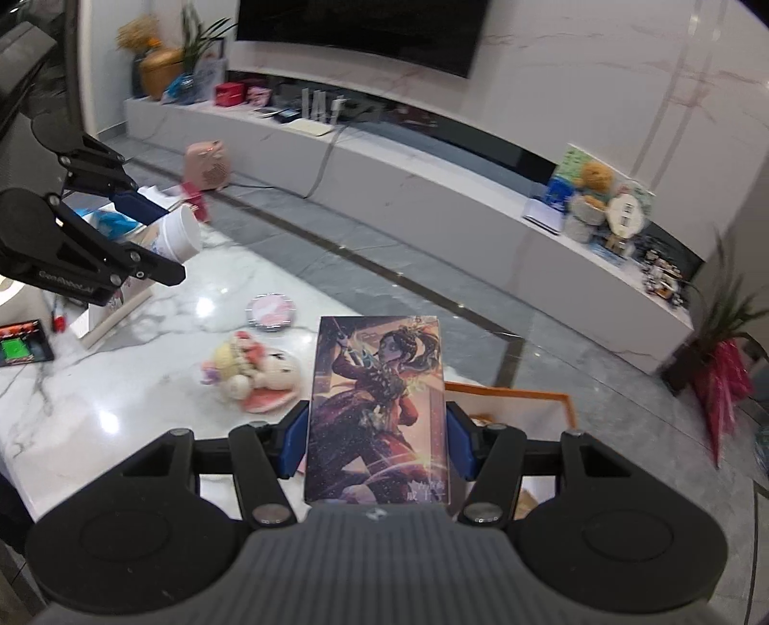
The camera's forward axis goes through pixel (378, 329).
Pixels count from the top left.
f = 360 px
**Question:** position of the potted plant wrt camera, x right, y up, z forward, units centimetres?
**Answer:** (130.7, -14.7, 110.0)

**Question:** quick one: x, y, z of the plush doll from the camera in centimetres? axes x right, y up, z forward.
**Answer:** (-15.0, -5.5, 42.0)

